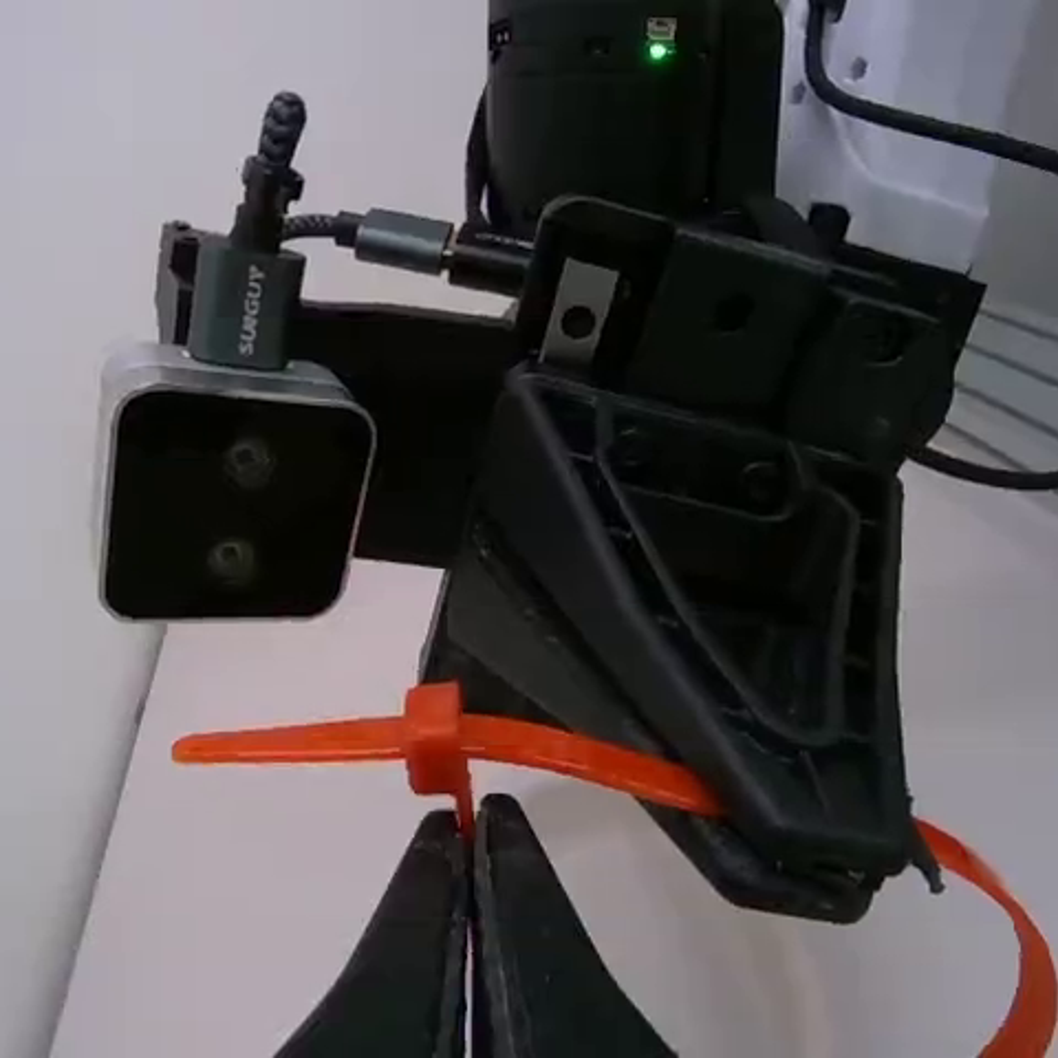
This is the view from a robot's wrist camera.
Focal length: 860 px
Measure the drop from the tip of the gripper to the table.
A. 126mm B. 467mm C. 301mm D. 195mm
C. 301mm
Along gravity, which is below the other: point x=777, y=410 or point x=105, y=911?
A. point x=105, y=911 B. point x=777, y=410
A. point x=105, y=911
